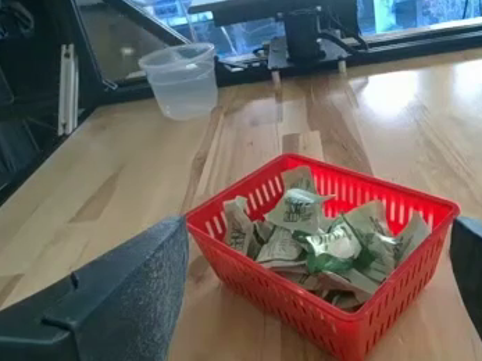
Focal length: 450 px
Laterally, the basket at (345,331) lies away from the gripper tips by 2.1 cm to the right.
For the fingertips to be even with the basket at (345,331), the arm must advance 8.8 cm.
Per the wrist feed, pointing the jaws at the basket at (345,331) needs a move down.
